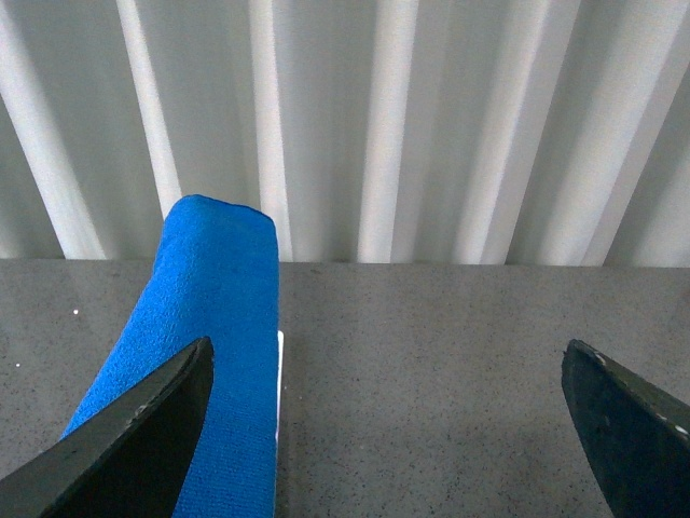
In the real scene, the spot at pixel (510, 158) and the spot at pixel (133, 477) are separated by twenty-three inches, point to point.
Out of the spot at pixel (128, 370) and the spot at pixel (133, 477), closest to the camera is the spot at pixel (133, 477).
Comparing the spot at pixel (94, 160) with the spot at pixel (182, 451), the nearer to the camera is the spot at pixel (182, 451).
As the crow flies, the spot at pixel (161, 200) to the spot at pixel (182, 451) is twenty-two inches.
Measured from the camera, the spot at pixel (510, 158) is twenty-three inches away.
